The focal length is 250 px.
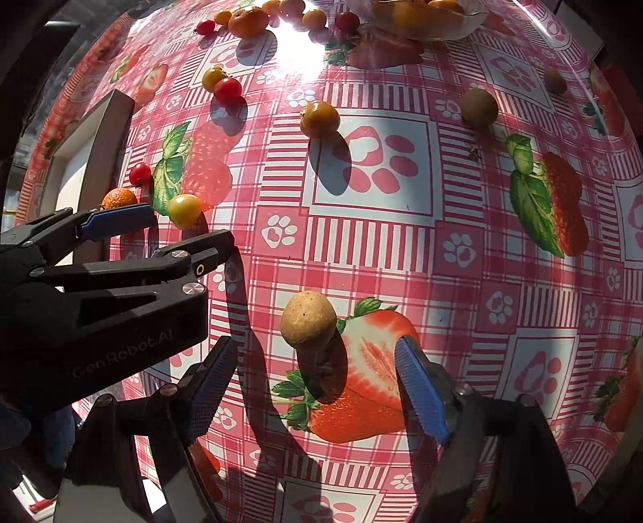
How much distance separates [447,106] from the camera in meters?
0.11

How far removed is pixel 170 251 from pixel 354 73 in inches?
6.26

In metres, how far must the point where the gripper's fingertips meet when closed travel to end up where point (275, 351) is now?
0.02

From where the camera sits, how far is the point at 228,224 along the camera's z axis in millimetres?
137

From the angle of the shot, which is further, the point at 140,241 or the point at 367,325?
the point at 140,241

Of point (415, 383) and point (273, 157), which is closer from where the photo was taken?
point (415, 383)

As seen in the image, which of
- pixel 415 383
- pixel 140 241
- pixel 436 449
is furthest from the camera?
pixel 140 241

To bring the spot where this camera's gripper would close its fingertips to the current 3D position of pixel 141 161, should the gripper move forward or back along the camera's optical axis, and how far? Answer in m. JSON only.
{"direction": "forward", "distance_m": 0.031}

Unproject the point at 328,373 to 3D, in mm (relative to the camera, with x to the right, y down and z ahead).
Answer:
(7, 53, 125)

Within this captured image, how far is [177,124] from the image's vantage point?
0.15 metres

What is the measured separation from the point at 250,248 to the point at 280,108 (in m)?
0.10

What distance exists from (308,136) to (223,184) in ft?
0.20

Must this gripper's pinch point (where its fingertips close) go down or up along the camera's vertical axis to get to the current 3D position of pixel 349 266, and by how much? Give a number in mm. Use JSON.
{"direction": "up", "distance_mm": 41}

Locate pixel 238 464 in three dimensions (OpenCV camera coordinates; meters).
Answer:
(-0.055, 0.137, 0.133)

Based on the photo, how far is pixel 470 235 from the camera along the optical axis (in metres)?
0.11

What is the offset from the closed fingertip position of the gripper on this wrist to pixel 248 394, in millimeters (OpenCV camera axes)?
(-41, 36, 4)

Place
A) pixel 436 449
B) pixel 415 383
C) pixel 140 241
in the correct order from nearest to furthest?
pixel 415 383 → pixel 436 449 → pixel 140 241

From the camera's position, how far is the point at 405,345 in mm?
100

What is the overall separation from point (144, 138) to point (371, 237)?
21.7cm

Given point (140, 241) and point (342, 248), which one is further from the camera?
point (140, 241)

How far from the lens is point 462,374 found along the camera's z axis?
0.11 meters

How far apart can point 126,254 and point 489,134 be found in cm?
27.7

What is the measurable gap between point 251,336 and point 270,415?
0.05 meters

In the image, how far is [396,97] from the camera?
12.1cm

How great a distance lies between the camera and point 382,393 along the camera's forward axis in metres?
0.12

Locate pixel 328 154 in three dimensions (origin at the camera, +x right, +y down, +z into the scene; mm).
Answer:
(8, -68, 128)

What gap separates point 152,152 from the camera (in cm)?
15.7
